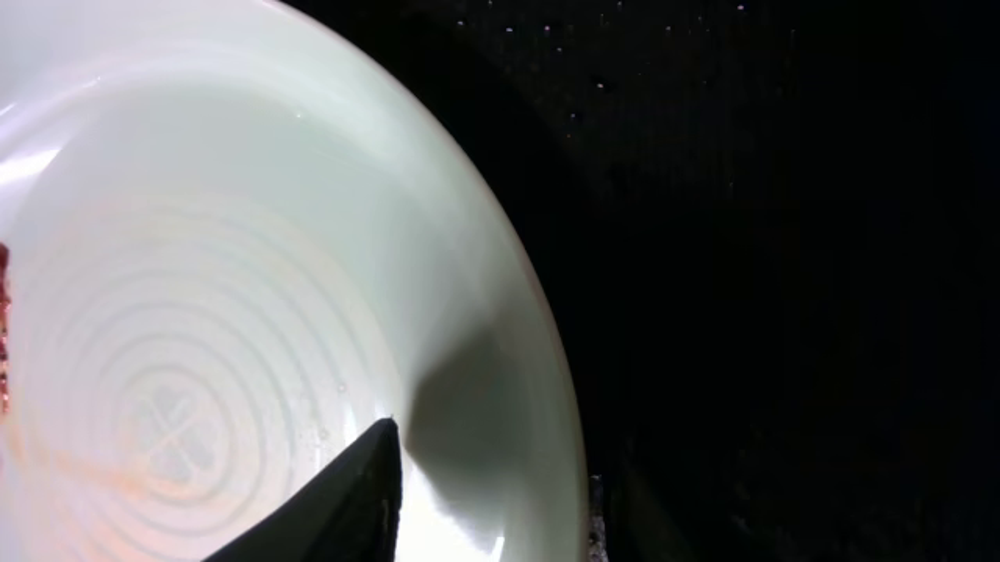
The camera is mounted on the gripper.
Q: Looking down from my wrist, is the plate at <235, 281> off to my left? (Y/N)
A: Y
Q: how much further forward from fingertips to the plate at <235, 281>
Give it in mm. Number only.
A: 23
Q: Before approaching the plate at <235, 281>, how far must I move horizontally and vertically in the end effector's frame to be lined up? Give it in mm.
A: 54 to the left, 27 up
